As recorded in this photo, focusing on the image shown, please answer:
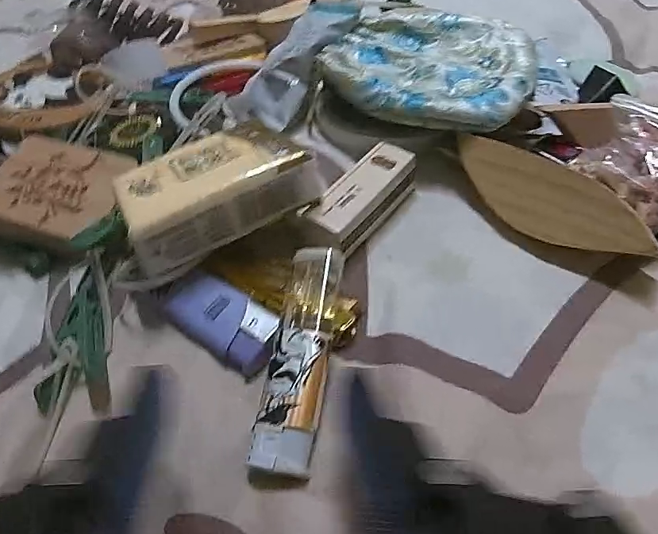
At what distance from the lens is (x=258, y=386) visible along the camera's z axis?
16.1 cm

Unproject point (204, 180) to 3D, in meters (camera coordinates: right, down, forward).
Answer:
(-0.045, -0.032, 0.173)

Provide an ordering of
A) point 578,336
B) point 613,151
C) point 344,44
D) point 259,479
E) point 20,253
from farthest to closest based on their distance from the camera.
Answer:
point 344,44 → point 20,253 → point 613,151 → point 578,336 → point 259,479

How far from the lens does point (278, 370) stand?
15.0 centimetres

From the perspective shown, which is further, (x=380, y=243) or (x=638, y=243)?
(x=380, y=243)

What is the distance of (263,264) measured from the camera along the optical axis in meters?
0.190

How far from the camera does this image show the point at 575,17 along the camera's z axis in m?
0.332

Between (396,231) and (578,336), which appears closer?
(578,336)

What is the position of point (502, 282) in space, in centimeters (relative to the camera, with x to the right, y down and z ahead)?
(6.6, 0.6, 17.8)

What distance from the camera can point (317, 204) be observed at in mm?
192

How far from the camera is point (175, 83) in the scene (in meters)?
0.287

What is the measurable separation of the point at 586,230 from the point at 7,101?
0.332 m

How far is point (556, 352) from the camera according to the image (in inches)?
6.11

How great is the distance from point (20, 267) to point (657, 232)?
0.960 feet

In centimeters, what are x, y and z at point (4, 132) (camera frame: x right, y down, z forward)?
(-19.6, -8.3, 24.4)

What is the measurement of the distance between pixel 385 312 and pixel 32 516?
0.446ft

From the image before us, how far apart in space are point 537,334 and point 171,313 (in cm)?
13.5

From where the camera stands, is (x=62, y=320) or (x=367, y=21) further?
(x=367, y=21)

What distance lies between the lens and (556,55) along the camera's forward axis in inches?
11.51

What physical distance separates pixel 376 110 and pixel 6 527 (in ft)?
0.675

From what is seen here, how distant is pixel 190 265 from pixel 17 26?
56.6 centimetres

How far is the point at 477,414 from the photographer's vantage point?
0.145 meters

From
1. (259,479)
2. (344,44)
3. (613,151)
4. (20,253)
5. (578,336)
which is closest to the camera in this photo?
(259,479)
